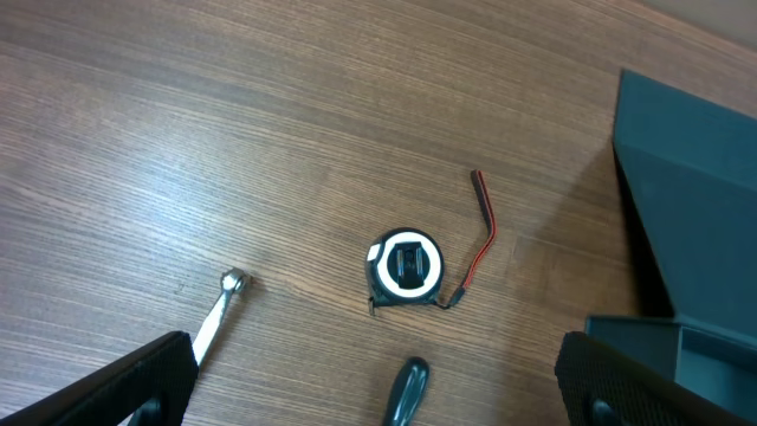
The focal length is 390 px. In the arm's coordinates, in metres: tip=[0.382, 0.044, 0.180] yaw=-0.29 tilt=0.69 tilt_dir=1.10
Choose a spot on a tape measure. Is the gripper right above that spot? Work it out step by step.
Tape measure: pixel (403, 259)
Where the gripper would land: (337, 316)
Offset right in the picture ≈ 0.041 m
Offset up in the picture ≈ 0.039 m
Picture right, in the arm's axes = (cos(yaw), sin(yaw)) = (cos(-0.29), sin(-0.29)) = (0.958, -0.286)
Picture up, in the arm's axes = (-sin(yaw), cos(yaw)) = (0.286, 0.958)
Move = offset right · picture right + offset up · picture up = 0.041 · (0.958, -0.286) + 0.039 · (0.286, 0.958) = (0.050, 0.026) m
Target = tip + move = (0.382, 0.044) + (0.050, 0.026) = (0.432, 0.070) m
Distance to move = √(0.050² + 0.026²) = 0.056 m
Lined up (within 0.02 m)? 0.056 ≥ 0.02, so no
